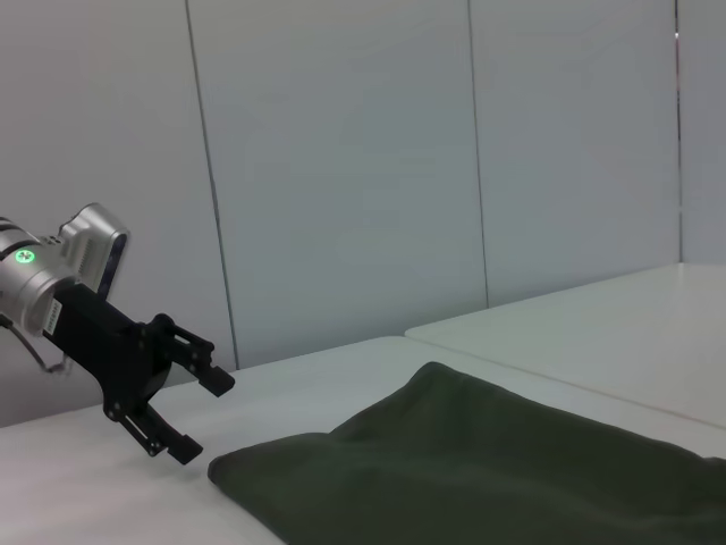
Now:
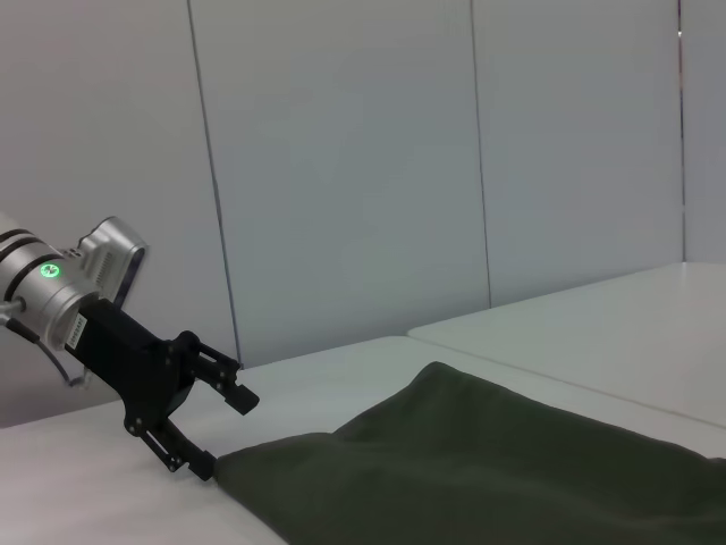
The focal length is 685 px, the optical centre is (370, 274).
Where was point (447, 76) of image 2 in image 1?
[445, 76]
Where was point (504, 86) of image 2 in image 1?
[501, 87]
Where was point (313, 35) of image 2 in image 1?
[311, 35]
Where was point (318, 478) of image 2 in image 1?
[314, 478]
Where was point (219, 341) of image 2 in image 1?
[216, 341]
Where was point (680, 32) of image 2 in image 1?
[677, 33]
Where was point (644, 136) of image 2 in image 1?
[642, 137]
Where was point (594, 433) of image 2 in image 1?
[591, 433]
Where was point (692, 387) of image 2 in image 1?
[689, 387]
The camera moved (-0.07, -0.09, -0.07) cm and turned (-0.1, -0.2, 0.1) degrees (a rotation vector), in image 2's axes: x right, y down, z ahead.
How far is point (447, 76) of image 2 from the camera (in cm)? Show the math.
In image 1: (445, 76)
Lens distortion: small
Corrected for the turn = (445, 76) rotated by (0.1, 0.2, -0.1) degrees = (447, 74)
Disparity in y = 74 − 76 = -2 px, too small to triangulate
Depth by eye ≈ 96.6 cm
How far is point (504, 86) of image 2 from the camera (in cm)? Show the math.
In image 1: (501, 87)
Lens distortion: small
Corrected for the turn = (501, 87) rotated by (0.1, 0.2, -0.1) degrees = (503, 85)
Disparity in x = 503 − 504 = -1 px, too small to triangulate
Depth by eye ≈ 100.5 cm
